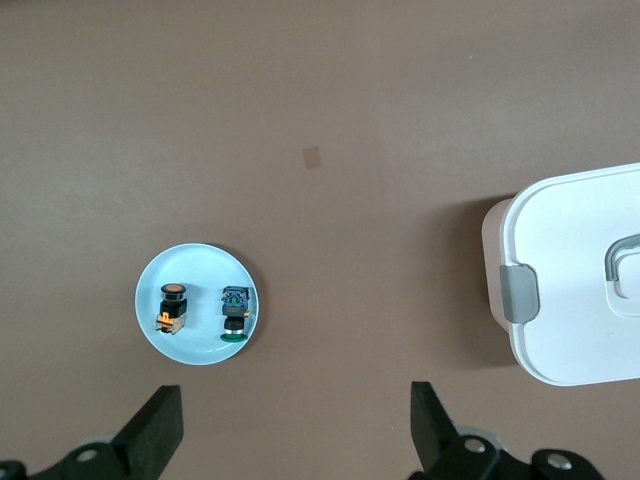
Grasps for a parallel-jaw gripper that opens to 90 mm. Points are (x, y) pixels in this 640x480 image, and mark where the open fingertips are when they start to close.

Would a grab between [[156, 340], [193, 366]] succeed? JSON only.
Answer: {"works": false, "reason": "misses"}

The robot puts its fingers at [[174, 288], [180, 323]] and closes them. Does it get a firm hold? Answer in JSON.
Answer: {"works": false, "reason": "too_narrow"}

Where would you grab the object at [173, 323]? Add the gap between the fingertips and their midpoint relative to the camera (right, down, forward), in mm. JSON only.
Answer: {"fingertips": [[153, 307], [199, 317]], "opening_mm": 71, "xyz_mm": [-221, 102, 580]}

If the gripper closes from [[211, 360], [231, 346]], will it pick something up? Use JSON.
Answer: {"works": false, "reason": "too_narrow"}

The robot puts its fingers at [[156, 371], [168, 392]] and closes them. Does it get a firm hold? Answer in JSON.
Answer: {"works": false, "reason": "misses"}

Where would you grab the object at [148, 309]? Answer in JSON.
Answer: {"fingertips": [[217, 328], [239, 357]]}

